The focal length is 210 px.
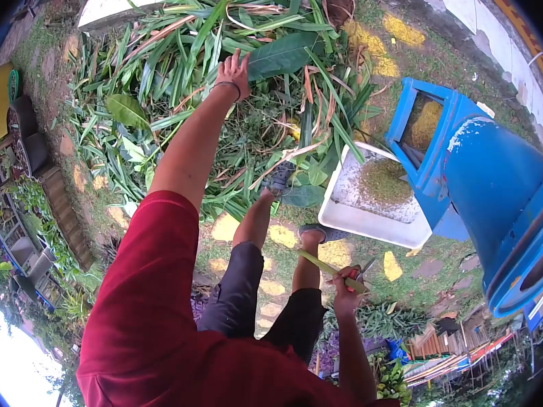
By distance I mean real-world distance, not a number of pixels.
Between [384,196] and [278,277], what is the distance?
0.957 metres

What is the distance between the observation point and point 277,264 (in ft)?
4.615

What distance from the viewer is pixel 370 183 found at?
0.916 m

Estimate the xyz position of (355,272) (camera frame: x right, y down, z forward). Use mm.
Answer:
(193, 157, 433)

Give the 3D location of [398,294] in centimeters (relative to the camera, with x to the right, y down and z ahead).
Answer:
(109.2, 76.5, 141.7)

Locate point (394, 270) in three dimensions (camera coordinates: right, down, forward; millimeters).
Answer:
(908, 486, 1281)

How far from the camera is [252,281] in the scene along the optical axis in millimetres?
571

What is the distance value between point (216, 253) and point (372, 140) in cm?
121.6

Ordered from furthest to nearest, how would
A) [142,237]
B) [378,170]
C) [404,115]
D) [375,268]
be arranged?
1. [375,268]
2. [378,170]
3. [404,115]
4. [142,237]

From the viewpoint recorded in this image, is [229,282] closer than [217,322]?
No

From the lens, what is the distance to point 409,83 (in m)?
0.566

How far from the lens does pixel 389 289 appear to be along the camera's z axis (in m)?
1.401

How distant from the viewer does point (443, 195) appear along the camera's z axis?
16.45 inches

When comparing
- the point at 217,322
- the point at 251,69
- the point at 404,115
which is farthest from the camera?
the point at 404,115

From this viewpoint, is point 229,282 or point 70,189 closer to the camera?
point 229,282

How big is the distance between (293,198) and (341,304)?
689 mm

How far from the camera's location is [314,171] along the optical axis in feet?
3.045

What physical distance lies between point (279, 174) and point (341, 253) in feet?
2.232

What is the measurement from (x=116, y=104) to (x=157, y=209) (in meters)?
0.700

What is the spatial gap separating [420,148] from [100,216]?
2293 millimetres

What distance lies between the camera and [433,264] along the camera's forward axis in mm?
1158

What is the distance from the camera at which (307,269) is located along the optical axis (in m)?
0.874

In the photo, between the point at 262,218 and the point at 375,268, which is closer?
the point at 262,218
